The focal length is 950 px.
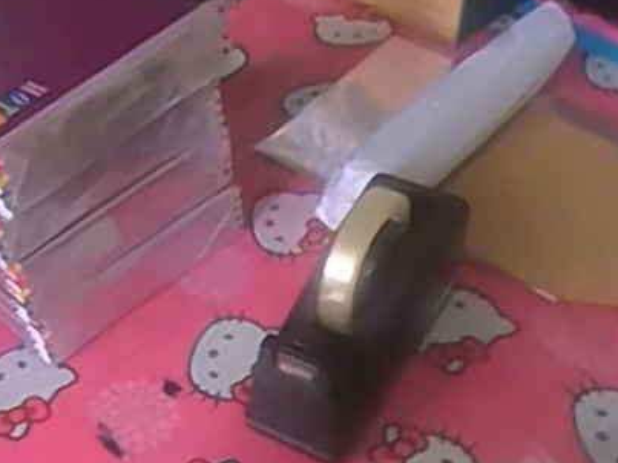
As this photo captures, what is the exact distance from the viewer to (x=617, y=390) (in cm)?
72.2

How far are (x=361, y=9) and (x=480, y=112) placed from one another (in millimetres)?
338

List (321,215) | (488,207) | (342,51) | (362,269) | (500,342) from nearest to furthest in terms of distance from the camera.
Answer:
1. (362,269)
2. (500,342)
3. (321,215)
4. (488,207)
5. (342,51)

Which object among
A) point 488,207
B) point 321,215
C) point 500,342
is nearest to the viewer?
point 500,342

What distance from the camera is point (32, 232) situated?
643mm

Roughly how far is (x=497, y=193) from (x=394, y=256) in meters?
0.24

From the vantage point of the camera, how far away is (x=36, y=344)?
0.71 meters

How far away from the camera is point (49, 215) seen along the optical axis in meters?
0.65

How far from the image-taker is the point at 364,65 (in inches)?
41.64

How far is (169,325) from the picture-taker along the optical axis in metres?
0.76

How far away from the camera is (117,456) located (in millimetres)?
665

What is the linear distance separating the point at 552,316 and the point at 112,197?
1.154ft

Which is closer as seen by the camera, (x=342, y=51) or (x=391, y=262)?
(x=391, y=262)

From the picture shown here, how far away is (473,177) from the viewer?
0.91 m

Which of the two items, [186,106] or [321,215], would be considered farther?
[321,215]

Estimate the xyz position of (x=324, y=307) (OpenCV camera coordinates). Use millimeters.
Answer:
(10, 53, 662)

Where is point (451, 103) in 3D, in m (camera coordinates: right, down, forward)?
(0.118, -0.107, 0.851)

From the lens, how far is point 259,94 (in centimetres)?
97.7

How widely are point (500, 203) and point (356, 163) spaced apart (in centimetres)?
17.1

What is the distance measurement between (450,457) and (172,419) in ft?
0.66

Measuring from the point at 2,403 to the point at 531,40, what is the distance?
0.57 metres

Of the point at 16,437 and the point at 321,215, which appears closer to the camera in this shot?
the point at 16,437

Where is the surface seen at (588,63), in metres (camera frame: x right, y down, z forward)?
(0.278, -0.167, 1.033)
